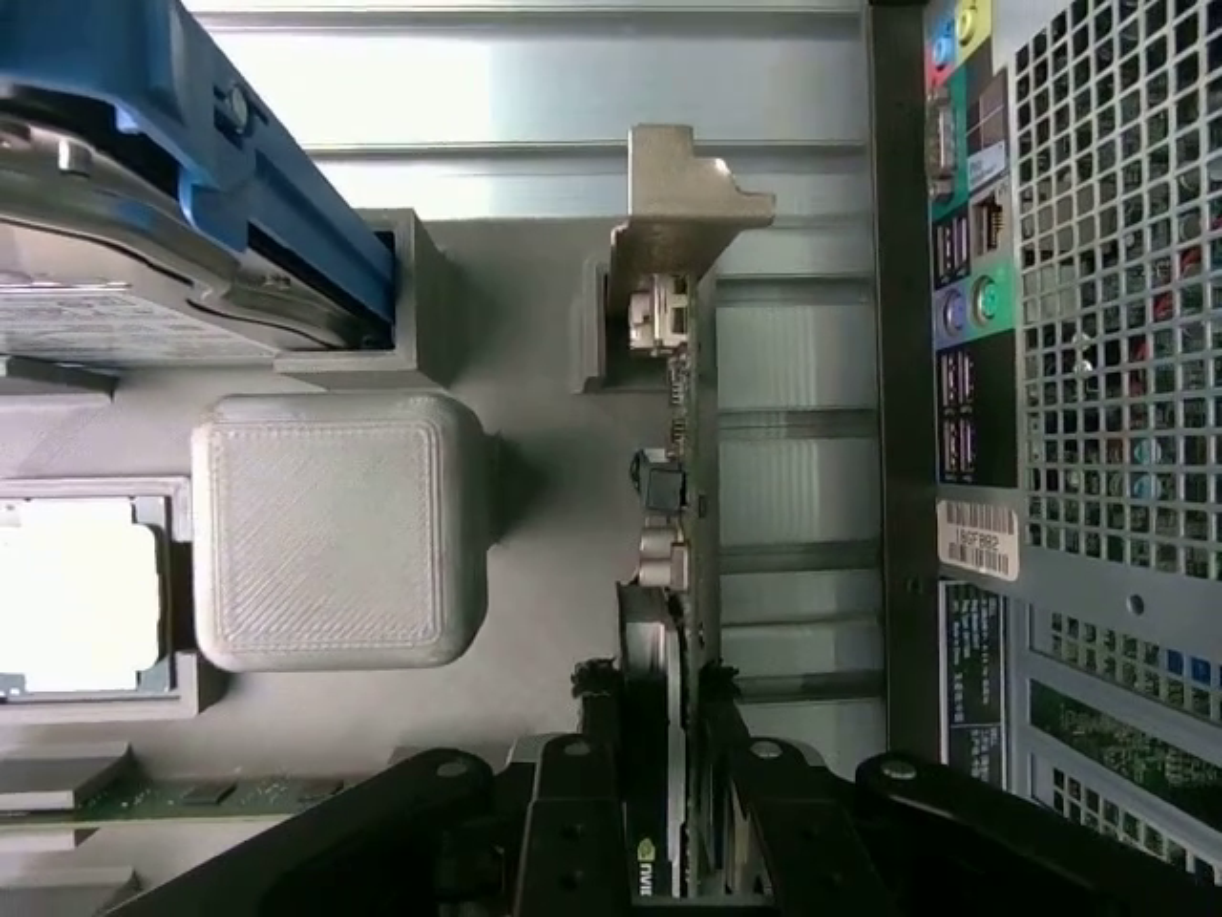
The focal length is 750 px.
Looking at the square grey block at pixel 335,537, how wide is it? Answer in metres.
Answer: I'd estimate 0.029 metres.
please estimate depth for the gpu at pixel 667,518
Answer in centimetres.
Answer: Roughly 15.5 centimetres from the viewpoint.
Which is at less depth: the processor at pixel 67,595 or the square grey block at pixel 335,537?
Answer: Closer: the square grey block
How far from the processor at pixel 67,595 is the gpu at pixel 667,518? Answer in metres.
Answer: They're about 0.160 metres apart.
